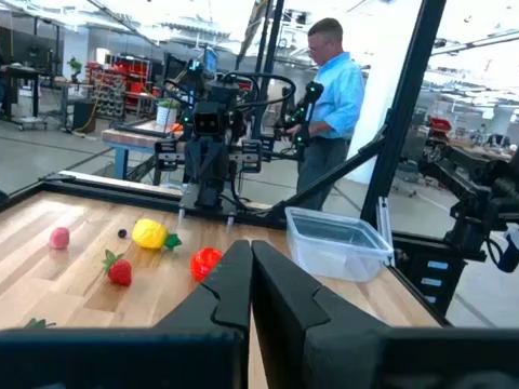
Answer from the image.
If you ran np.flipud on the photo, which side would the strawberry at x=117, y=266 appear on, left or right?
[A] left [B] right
[A]

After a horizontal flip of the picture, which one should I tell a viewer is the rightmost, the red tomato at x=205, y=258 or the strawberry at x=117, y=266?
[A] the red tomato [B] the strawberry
[B]

